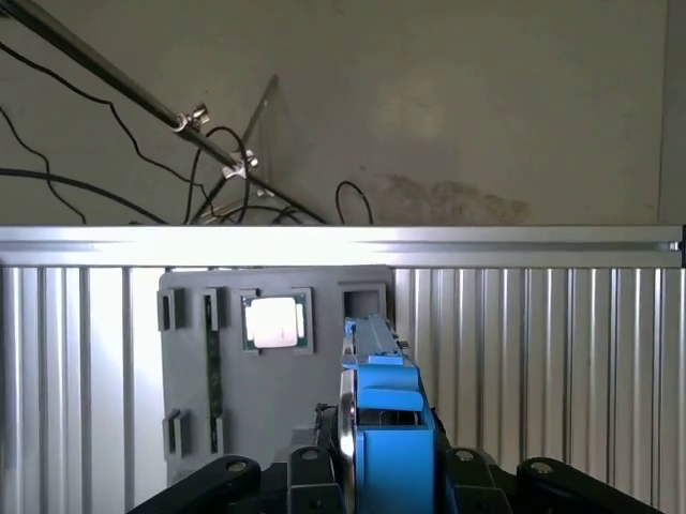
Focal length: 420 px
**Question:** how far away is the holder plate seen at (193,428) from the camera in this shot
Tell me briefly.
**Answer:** 1.2 feet, roughly.

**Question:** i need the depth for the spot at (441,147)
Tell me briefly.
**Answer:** Around 4.0 feet.

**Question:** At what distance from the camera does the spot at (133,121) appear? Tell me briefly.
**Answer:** 4.1 feet from the camera.

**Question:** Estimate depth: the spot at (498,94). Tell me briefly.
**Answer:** 4.0 feet, roughly.

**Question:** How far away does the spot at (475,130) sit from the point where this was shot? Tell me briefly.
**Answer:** 4.0 feet from the camera.

